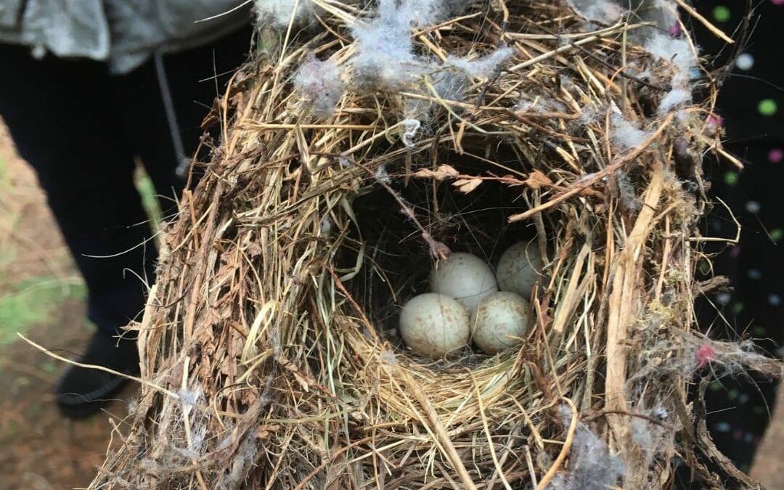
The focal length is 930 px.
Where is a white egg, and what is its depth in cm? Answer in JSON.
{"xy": [434, 324], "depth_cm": 21.9}
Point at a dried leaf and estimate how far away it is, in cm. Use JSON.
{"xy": [438, 173], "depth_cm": 17.8}
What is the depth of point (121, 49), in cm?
20.7
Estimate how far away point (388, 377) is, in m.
0.200
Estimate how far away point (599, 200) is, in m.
0.181
